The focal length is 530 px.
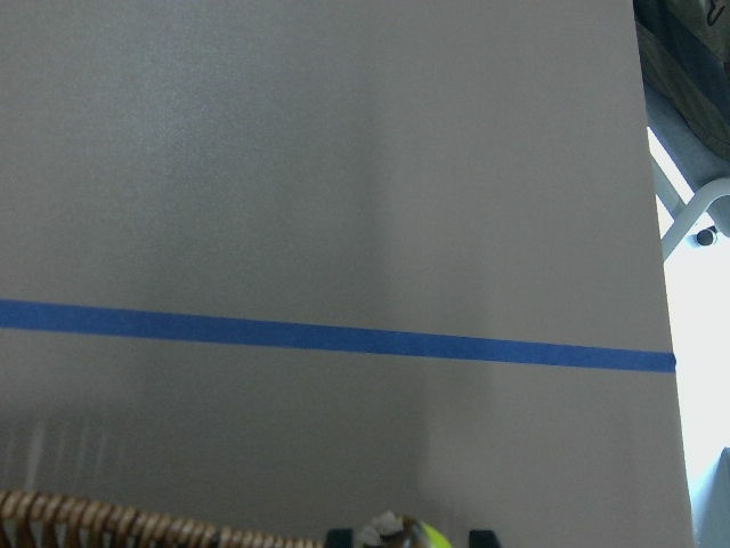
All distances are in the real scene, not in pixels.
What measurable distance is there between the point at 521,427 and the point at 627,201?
5.71 inches

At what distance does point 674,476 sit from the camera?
26.3 cm

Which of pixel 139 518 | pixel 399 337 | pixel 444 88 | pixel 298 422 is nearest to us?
pixel 139 518

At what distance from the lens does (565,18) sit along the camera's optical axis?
0.31 m

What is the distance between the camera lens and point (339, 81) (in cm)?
25.5

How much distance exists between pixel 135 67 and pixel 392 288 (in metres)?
0.15

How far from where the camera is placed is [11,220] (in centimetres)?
19.7

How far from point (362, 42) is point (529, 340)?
0.17 m

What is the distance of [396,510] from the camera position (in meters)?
0.21

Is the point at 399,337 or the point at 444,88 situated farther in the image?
the point at 444,88

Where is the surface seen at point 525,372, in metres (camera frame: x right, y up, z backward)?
(0.076, -0.048, -0.250)

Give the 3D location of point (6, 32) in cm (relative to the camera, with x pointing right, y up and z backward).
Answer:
(-14.6, 9.7, -21.2)

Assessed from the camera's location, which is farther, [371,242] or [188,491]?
[371,242]

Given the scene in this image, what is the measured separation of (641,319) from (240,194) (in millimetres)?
216

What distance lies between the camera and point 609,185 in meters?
0.29

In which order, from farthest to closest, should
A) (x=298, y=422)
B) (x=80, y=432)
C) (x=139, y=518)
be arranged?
(x=298, y=422) > (x=80, y=432) > (x=139, y=518)

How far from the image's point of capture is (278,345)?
0.711 feet

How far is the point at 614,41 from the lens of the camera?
0.32 m

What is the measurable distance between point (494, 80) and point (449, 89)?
0.096 feet

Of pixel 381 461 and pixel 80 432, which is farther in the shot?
pixel 381 461

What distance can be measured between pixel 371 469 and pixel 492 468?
0.06 m

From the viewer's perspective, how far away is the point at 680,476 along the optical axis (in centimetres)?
26.4

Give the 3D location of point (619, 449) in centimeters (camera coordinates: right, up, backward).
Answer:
(12.4, -8.7, -25.7)
